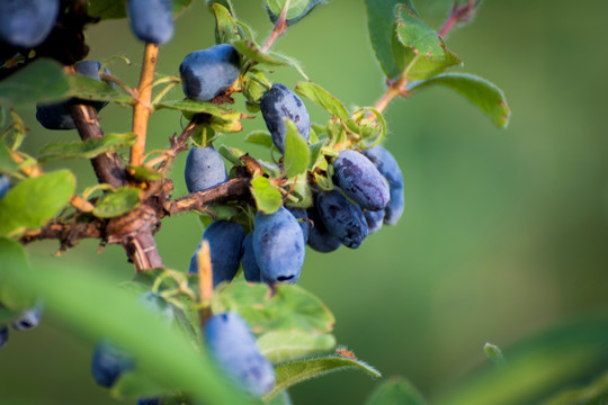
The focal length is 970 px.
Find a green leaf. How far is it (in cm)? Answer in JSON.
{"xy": [275, 307], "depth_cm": 21.1}
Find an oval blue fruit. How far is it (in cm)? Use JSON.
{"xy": [239, 353], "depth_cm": 19.1}
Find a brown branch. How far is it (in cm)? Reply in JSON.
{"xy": [143, 104], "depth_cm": 23.6}
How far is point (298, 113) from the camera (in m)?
0.25
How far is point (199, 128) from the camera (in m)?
0.26
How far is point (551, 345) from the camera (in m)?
0.18
